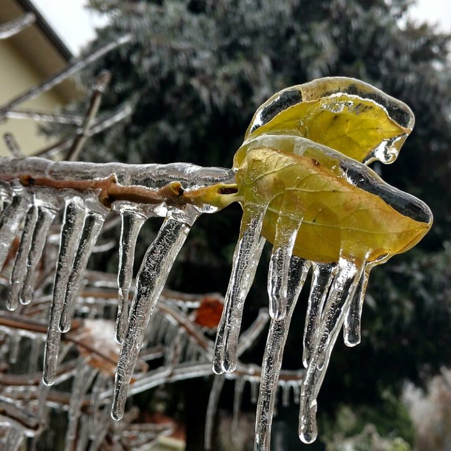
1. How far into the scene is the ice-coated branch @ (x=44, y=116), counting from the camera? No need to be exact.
approximately 45 cm
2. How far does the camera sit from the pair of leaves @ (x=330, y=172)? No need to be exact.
approximately 14 cm
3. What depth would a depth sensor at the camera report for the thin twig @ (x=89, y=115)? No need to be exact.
approximately 37 cm
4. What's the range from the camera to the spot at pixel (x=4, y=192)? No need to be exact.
approximately 17 cm
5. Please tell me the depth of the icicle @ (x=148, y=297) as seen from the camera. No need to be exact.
approximately 15 cm
